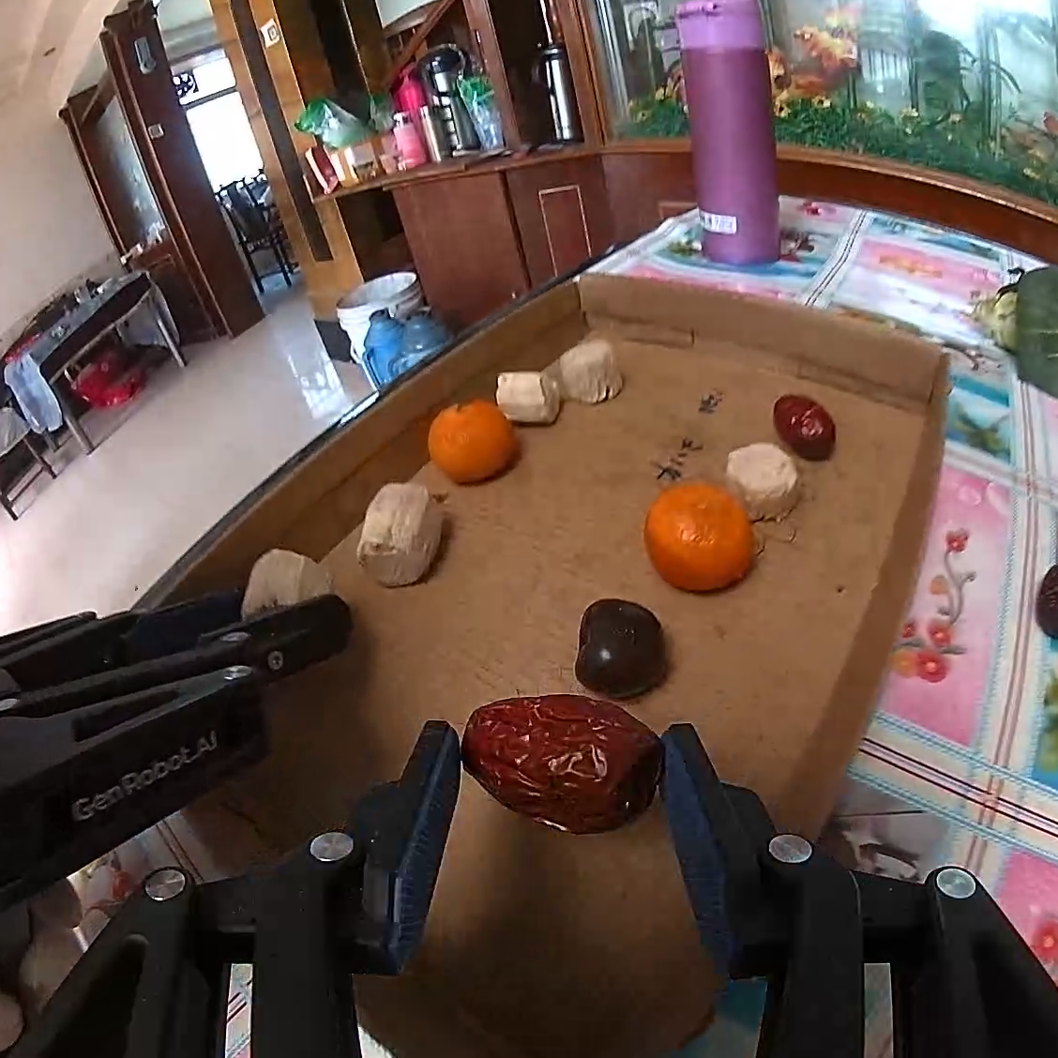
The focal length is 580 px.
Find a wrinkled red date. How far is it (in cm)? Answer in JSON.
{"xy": [564, 763], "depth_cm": 10.7}
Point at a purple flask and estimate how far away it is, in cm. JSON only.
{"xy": [730, 128], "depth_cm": 29.1}
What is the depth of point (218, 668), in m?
0.114
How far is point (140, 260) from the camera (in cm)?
282.8
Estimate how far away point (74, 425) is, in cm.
239.7
